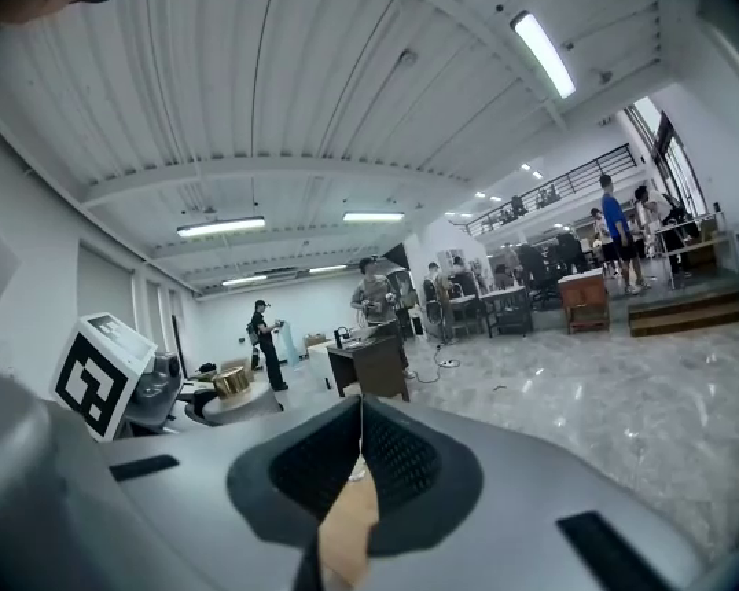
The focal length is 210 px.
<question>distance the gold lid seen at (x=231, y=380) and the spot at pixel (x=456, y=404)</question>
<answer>Approx. 1.98 metres</answer>
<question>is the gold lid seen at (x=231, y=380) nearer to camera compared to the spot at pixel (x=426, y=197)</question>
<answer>Yes</answer>
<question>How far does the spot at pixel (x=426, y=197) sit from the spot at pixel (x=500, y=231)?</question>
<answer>Approx. 2.18 metres</answer>
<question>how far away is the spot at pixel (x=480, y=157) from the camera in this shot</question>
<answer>Approx. 2.59 metres</answer>
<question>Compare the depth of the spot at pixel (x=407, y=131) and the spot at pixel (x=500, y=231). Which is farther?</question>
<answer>The spot at pixel (x=500, y=231)</answer>
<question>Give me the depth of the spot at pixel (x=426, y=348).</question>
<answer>Approx. 3.82 metres</answer>
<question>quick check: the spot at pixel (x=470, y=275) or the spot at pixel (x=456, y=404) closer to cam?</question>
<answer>The spot at pixel (x=456, y=404)</answer>
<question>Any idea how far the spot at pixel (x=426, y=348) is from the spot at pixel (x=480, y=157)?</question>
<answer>Approx. 3.37 metres</answer>
